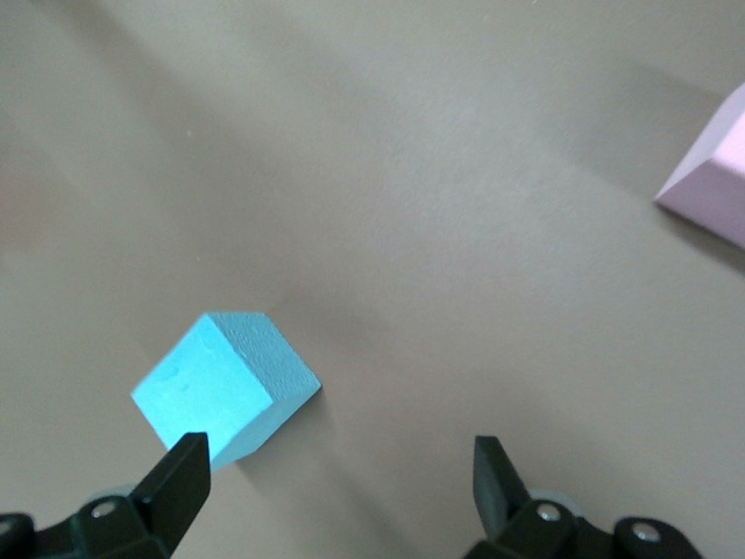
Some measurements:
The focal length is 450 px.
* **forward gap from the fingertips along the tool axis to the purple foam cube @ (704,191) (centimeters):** 4.0
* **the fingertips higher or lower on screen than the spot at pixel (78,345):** lower
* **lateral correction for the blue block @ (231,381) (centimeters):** 6.1 to the left
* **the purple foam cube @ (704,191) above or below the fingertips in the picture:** above
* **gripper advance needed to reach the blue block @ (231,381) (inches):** 2.5
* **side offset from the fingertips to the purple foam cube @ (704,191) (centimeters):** 15.5 to the right
